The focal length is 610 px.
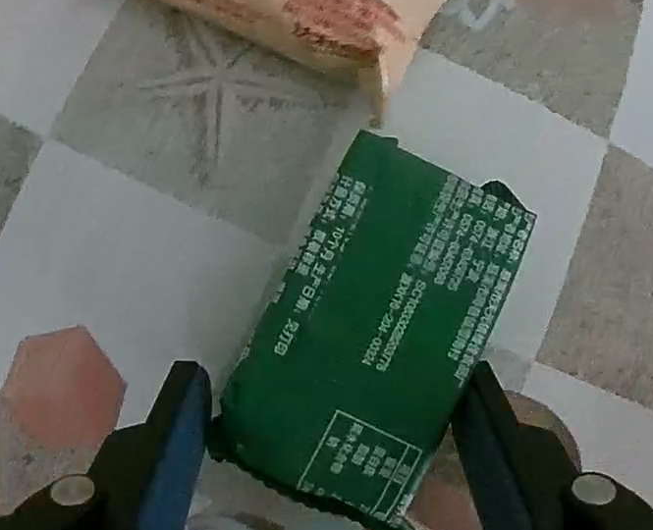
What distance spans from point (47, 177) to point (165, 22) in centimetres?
5.1

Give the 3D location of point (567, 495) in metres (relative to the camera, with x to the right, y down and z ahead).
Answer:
(0.034, 0.033, 0.077)

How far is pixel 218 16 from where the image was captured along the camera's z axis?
13.4 cm

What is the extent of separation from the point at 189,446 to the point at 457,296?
57 mm

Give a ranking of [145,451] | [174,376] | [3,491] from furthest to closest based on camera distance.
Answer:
[3,491]
[174,376]
[145,451]

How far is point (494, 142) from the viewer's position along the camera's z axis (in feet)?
0.486

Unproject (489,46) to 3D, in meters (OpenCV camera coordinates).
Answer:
(0.044, -0.058, 0.150)

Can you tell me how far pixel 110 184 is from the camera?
0.142 metres

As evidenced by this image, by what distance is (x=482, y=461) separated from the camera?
3.85 inches

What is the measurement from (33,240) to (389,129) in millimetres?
94

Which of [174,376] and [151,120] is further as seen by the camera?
[151,120]

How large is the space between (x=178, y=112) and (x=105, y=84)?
2.2 cm

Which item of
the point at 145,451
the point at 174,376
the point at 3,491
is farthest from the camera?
the point at 3,491

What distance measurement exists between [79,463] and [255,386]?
0.060m

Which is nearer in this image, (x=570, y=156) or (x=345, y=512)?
(x=345, y=512)

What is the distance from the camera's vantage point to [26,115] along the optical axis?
14.2cm

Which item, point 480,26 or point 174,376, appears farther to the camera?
point 480,26

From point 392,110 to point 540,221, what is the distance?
47 millimetres

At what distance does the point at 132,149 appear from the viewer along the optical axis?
5.62 inches

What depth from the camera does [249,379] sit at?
11.2 centimetres

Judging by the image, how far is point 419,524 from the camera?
13.9 centimetres

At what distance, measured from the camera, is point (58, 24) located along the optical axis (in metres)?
0.144

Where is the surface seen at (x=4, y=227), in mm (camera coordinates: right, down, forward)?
(-82, -9, 139)
